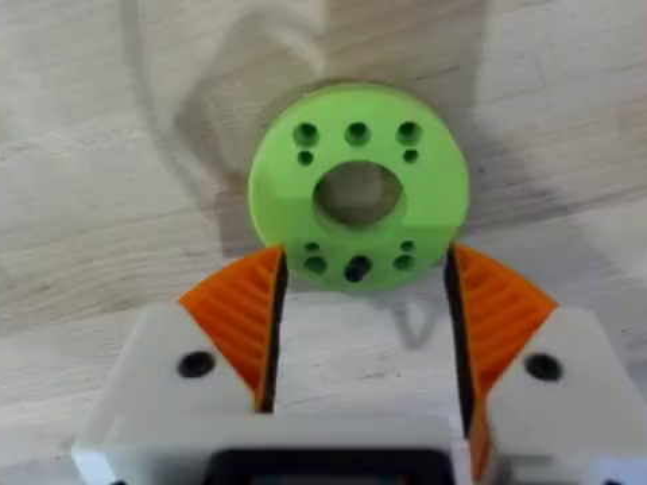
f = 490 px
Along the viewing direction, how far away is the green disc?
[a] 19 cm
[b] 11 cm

[a]

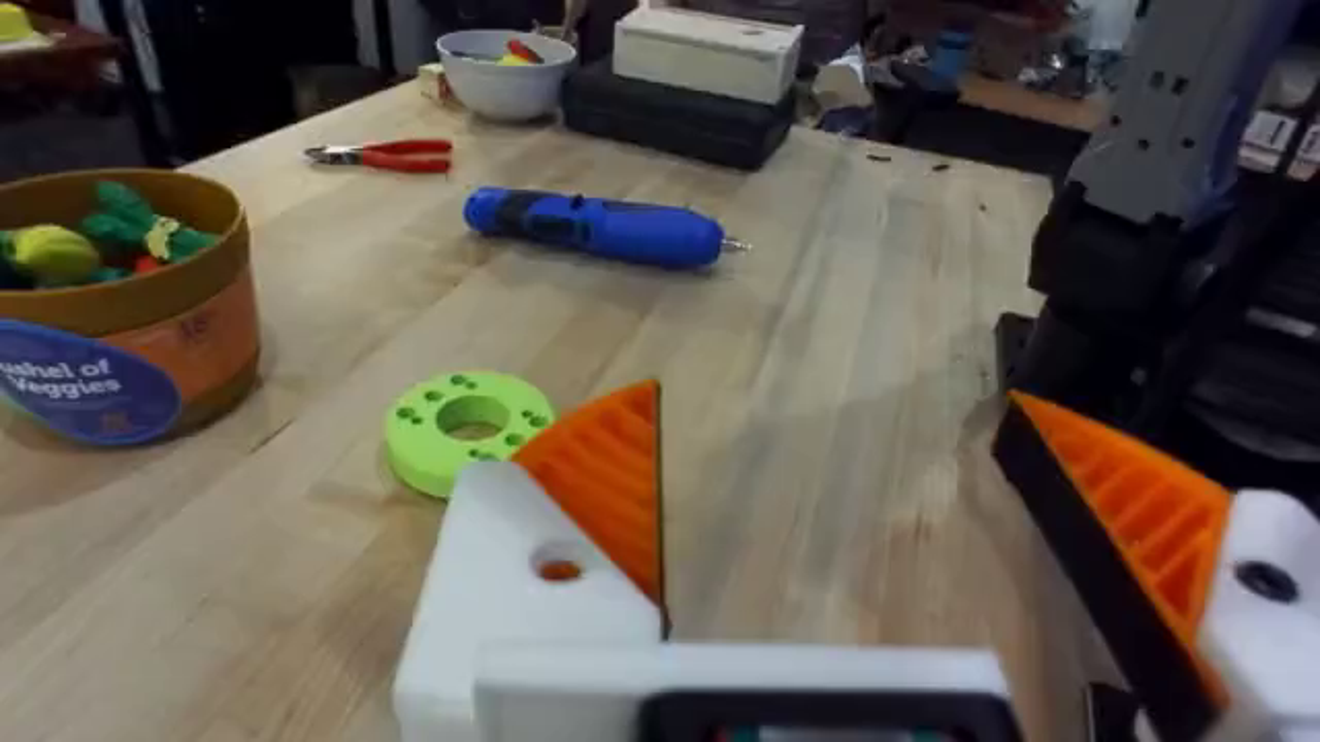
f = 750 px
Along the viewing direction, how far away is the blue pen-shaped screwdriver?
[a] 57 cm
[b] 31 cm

[a]

